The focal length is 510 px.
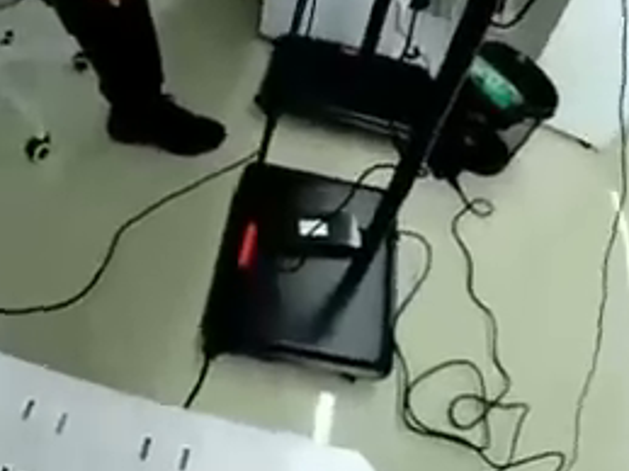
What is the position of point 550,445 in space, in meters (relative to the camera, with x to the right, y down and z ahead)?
(0.530, 0.432, 0.964)

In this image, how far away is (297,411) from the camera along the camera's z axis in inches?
35.70

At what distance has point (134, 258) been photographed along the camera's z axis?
3.364 ft

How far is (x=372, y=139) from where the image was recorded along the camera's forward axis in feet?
4.424

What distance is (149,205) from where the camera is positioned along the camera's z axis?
1105mm

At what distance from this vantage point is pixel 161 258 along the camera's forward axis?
1.039m

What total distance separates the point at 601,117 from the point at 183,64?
4.307 feet

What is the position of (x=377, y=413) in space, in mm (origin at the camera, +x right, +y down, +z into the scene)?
(127, 336, 932)

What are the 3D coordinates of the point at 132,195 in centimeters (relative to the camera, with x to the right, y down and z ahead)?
(-41.0, -9.7, 111.1)

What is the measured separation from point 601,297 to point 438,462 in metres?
0.680

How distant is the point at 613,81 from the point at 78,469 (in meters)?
1.664

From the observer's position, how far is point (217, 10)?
158.5 cm

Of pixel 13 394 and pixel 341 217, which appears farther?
pixel 341 217

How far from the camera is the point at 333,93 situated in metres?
1.326

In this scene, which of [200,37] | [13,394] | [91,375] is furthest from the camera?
[200,37]

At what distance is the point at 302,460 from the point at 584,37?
150.2 centimetres

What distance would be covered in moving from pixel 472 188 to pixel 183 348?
2.758ft

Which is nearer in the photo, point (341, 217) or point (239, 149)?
point (341, 217)

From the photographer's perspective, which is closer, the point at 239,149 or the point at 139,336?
the point at 139,336

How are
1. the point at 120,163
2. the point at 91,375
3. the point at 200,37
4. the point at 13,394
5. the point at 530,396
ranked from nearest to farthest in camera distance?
1. the point at 13,394
2. the point at 91,375
3. the point at 530,396
4. the point at 120,163
5. the point at 200,37

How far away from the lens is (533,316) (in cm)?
113.3

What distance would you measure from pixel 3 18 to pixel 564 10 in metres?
1.759

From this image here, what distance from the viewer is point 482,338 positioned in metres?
1.071
